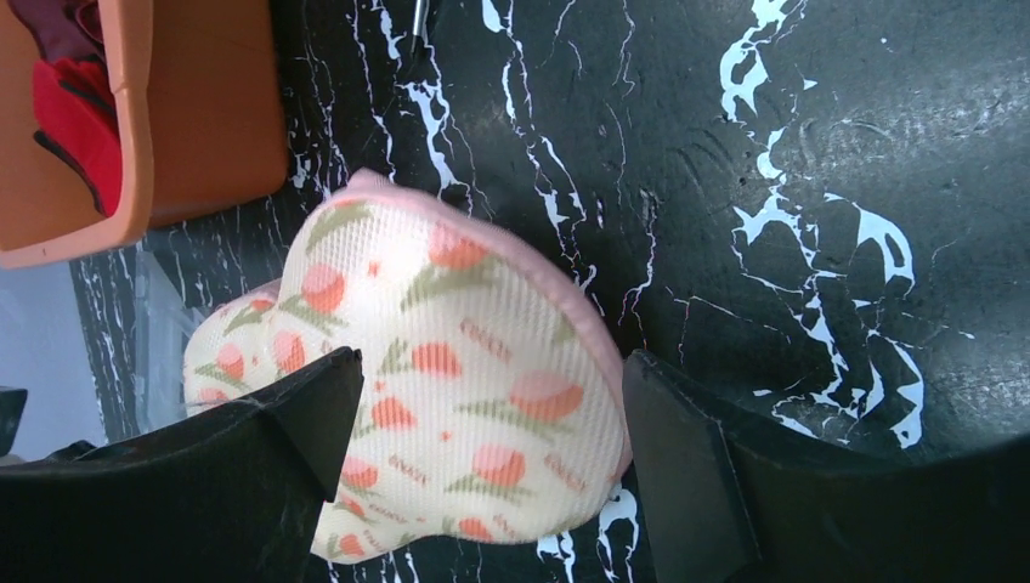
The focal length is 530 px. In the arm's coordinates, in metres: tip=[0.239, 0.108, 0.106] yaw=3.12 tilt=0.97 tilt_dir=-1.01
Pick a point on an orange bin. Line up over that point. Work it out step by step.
Orange bin: pixel (191, 49)
Spot straight below the gripper: (579, 333)
Gap right in the image ~ -0.229 m
Gap up in the image ~ 0.137 m
Image right, in the arm's axes = (cos(yaw), sin(yaw)) = (cos(3.12), sin(3.12)) = (-1.000, 0.022)
Image up, in the arm's axes = (-sin(yaw), cos(yaw)) = (-0.022, -1.000)
Move = gap right * image right + gap up * image up = -0.229 * (-1.000, 0.022) + 0.137 * (-0.022, -1.000) = (0.226, -0.142) m
Goal = tip + move = (0.239, 0.108) + (0.226, -0.142) = (0.465, -0.034) m
Distance to move = sqrt(0.226**2 + (-0.142)**2) = 0.267 m
Lined up to begin with (within 0.02 m)? 0.267 >= 0.02, so no
